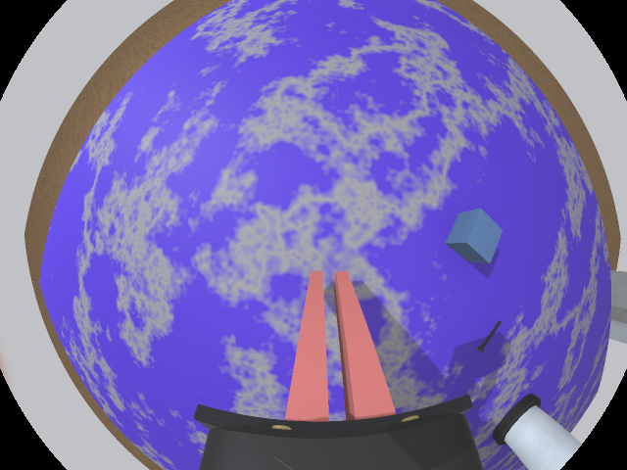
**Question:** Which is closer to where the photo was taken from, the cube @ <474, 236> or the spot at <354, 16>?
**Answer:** the cube @ <474, 236>

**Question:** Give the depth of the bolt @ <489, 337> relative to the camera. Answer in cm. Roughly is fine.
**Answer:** 13 centimeters

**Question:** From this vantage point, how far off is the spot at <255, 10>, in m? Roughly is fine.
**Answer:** 0.16 meters

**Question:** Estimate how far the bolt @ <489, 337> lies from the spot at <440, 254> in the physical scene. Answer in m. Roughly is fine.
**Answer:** 0.10 meters

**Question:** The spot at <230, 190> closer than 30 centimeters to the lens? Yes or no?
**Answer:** yes

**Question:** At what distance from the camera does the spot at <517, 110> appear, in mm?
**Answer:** 139 millimeters

